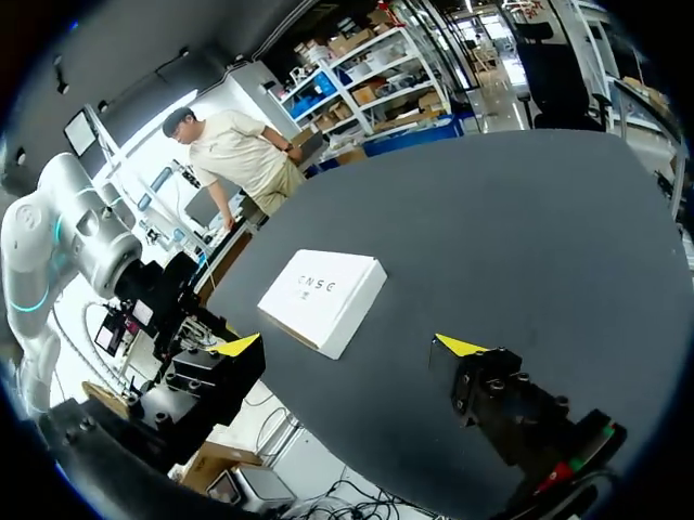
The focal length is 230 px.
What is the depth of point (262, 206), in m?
1.490
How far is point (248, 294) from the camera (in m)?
0.531
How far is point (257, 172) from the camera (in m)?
1.324
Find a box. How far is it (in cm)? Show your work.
Position in the image: (324, 298)
Edge pixels: (294, 336), (349, 253)
Span in the image = sqrt((349 - 294)^2 + (336 - 253)^2) = 100 px
True span: about 14.1 cm
Distance = focal length * true span / span in the image = 230 * 14.1 / 100 = 32.4 cm
